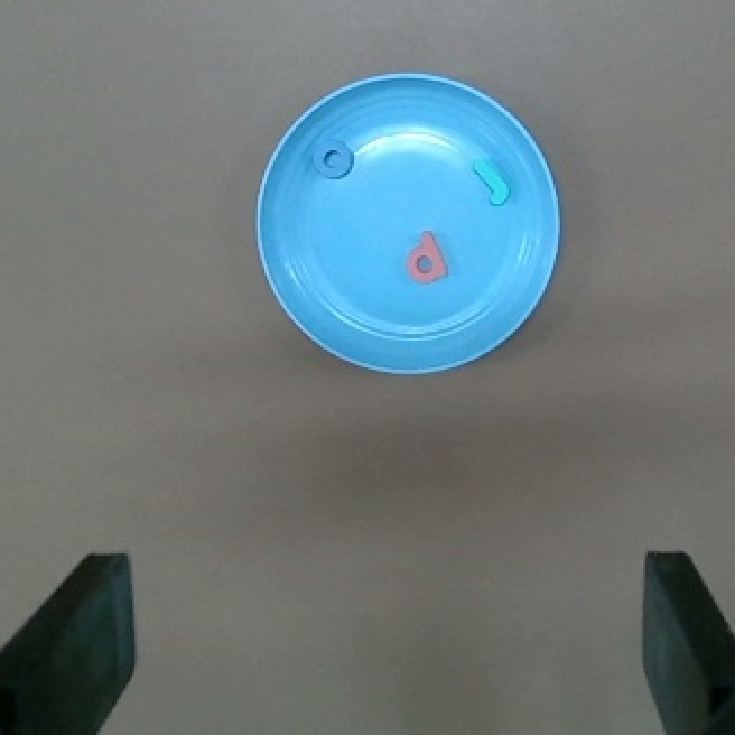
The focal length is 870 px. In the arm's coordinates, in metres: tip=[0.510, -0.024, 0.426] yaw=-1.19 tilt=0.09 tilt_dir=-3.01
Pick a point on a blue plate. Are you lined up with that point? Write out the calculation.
Blue plate: at (406, 216)
Where the gripper would land: (445, 223)
Offset right in the picture ~ -0.026 m
Offset up in the picture ~ 0.005 m
Picture right, in the arm's axes = (cos(yaw), sin(yaw)) = (cos(-1.19), sin(-1.19)) = (0.372, -0.928)
Picture up, in the arm's axes = (-sin(yaw), cos(yaw)) = (0.928, 0.372)
Move = offset right * picture right + offset up * picture up = -0.026 * (0.372, -0.928) + 0.005 * (0.928, 0.372) = (-0.005, 0.026) m
New position = tip + move = (0.510, -0.024) + (-0.005, 0.026) = (0.505, 0.002) m
Distance to move = sqrt((-0.005)**2 + 0.026**2) = 0.026 m
Lined up (within 0.02 m)? 0.026 >= 0.02, so no
